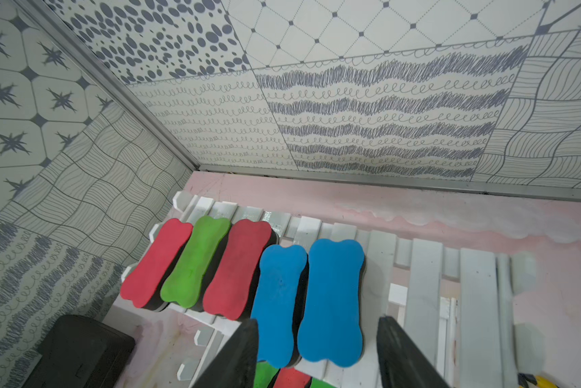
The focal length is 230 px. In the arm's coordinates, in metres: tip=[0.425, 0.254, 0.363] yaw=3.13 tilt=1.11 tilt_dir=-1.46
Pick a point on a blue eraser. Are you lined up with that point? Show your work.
Blue eraser: pixel (330, 338)
Where the gripper would land if lowered vertically: (335, 344)
Error right in the image ≈ -0.003 m
Error up in the image ≈ 0.003 m
Image right, in the arm's axes = (cos(yaw), sin(yaw)) = (cos(3.13), sin(3.13)) = (-1.000, 0.012)
Image up, in the arm's axes = (-sin(yaw), cos(yaw)) = (-0.012, -1.000)
Move = error right * image right + error up * image up = -0.003 * (-1.000, 0.012) + 0.003 * (-0.012, -1.000) = (0.003, -0.003) m
Goal = tip + move = (0.425, 0.254) + (0.003, -0.003) = (0.428, 0.251) m
Length of the move = sqrt(0.003^2 + (-0.003)^2) = 0.004 m
Lined up (within 0.02 m)? 0.004 < 0.02, so yes
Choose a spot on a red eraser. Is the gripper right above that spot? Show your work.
Red eraser: pixel (140, 287)
Where the gripper would land if lowered vertically: (335, 344)
Error right in the image ≈ -0.159 m
Error up in the image ≈ 0.039 m
Image right, in the arm's axes = (cos(yaw), sin(yaw)) = (cos(3.13), sin(3.13)) = (-1.000, 0.012)
Image up, in the arm's axes = (-sin(yaw), cos(yaw)) = (-0.012, -1.000)
Move = error right * image right + error up * image up = -0.159 * (-1.000, 0.012) + 0.039 * (-0.012, -1.000) = (0.159, -0.041) m
Goal = tip + move = (0.425, 0.254) + (0.159, -0.041) = (0.584, 0.213) m
Length of the move = sqrt(0.159^2 + (-0.041)^2) = 0.164 m
Lined up (within 0.02 m)? 0.164 >= 0.02, so no
